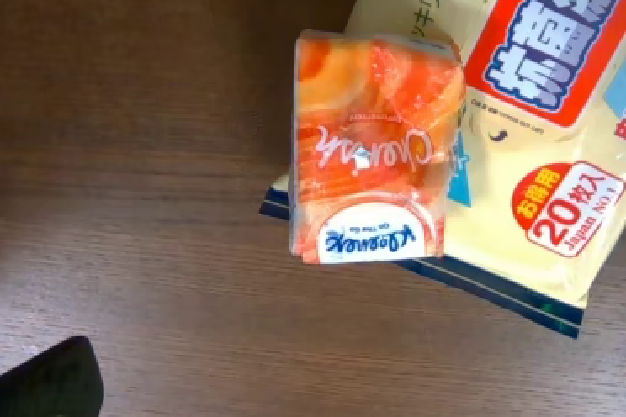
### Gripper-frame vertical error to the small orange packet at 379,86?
Up 0.8 in.

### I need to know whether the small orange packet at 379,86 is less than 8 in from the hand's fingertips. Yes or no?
Yes.

